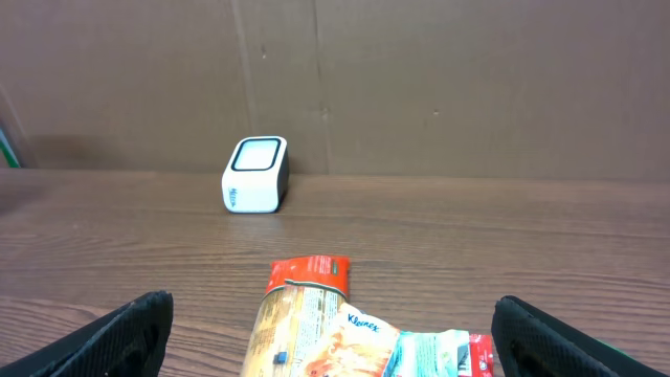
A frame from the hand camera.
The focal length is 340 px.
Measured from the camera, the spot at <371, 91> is 578 millimeters away.
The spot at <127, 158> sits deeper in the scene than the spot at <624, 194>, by 267 millimeters.
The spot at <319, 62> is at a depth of 579 millimeters.
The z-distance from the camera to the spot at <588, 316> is 312 millimeters.
